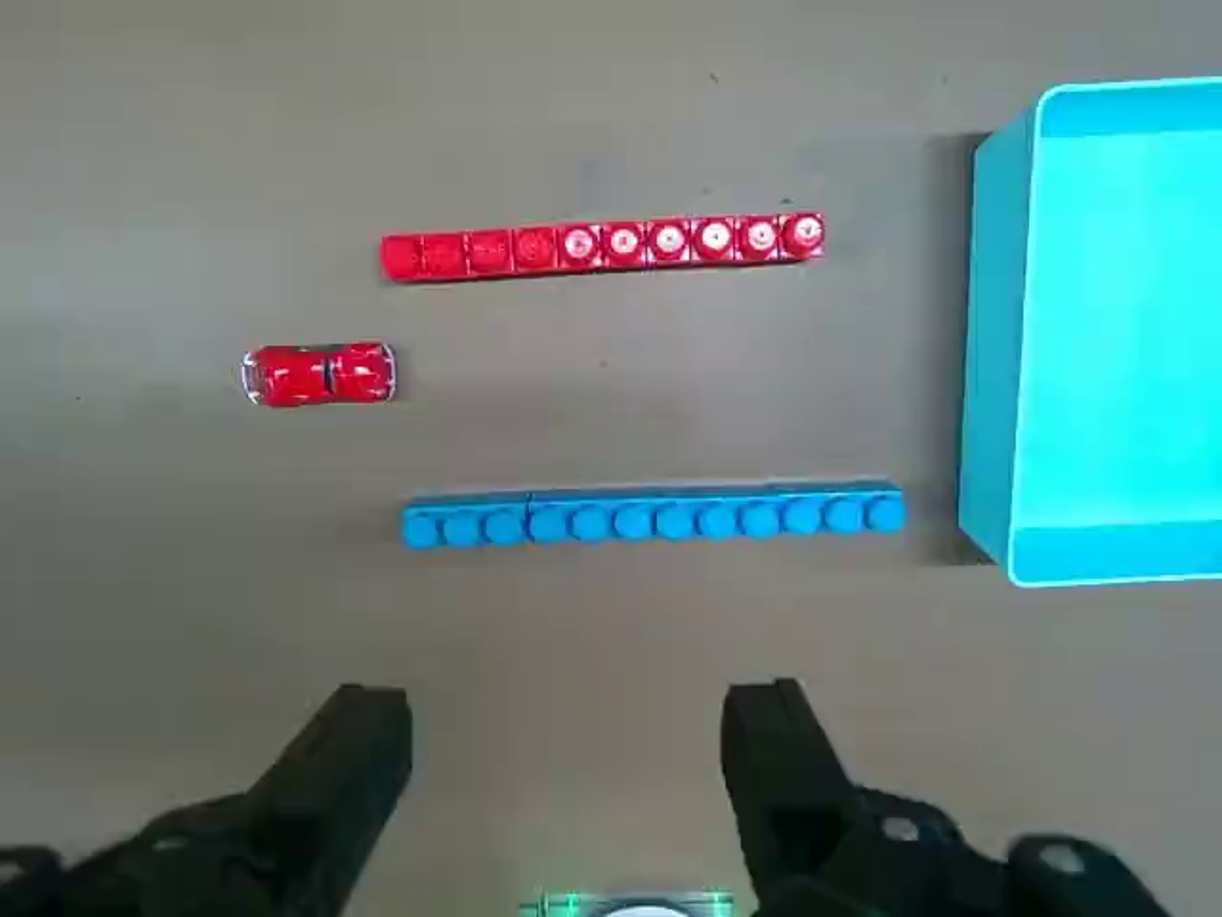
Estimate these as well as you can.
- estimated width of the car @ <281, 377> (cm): 4.1
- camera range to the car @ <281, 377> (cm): 54.1
